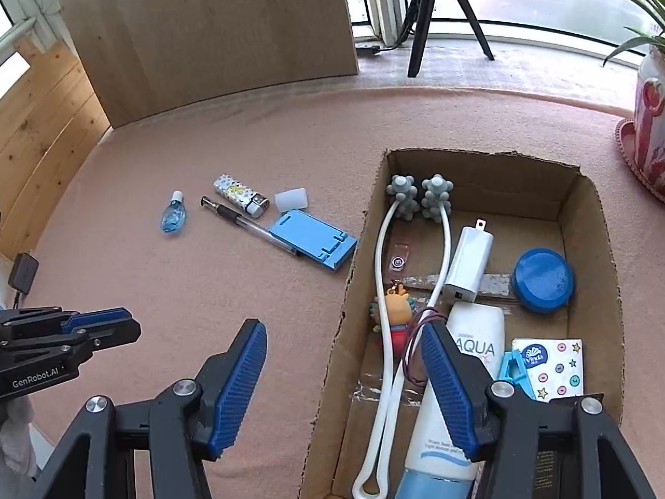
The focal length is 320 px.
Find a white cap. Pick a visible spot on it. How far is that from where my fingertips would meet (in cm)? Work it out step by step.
Where the fingertips would meet: at (345, 331), depth ≈ 12.9 cm
White cap: at (290, 199), depth ≈ 30.2 cm
Forward = object depth - fingertip depth = 30.2 - 12.9 = 17.3 cm
Right of the fingertips ≈ -5.1 cm
Down from the fingertips ≈ -7.8 cm
Total distance = √(forward² + right² + down²) = √(17.3² + (-5.1)² + (-7.8)²) = 19.7 cm
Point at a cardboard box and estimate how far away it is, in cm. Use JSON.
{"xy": [532, 202], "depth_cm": 23.4}
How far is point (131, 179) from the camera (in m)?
0.415
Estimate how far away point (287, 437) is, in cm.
20.1
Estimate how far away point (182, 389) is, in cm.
7.1
